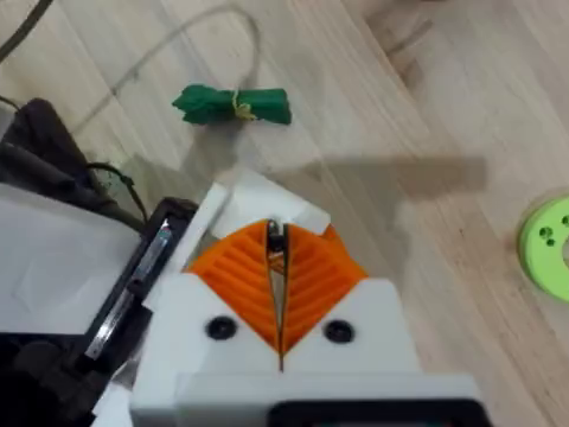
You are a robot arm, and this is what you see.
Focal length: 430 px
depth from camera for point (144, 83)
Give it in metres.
0.399
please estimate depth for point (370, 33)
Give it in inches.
14.7
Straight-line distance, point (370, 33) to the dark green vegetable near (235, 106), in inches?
5.2
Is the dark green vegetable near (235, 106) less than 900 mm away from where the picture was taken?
yes
